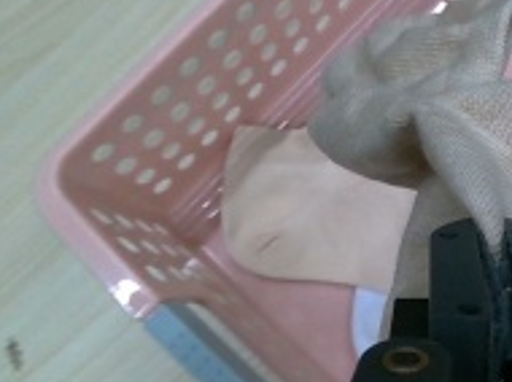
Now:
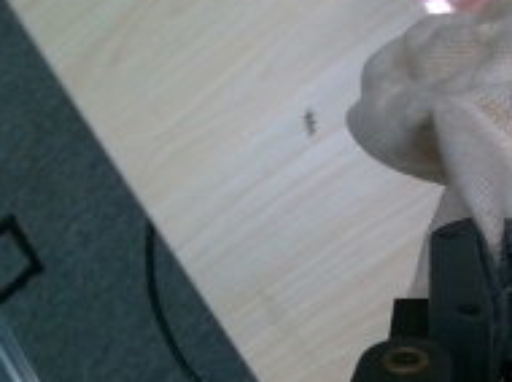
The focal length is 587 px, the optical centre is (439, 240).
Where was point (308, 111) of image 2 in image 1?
[11, 340]
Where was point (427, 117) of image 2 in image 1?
moved
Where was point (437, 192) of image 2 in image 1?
out of view
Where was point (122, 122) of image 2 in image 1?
out of view
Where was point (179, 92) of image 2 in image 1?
out of view
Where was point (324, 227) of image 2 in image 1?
out of view
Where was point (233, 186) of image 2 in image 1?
out of view
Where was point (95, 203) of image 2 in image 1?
out of view
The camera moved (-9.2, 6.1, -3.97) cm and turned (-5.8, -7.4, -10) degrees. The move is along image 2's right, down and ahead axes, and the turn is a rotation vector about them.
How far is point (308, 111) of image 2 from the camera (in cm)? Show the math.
In image 1: (11, 340)
Lens distortion: too large to triangulate
Depth ~ 34.1 cm
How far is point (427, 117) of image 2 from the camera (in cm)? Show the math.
In image 1: it moved, so can't triangulate
Depth ~ 13.0 cm
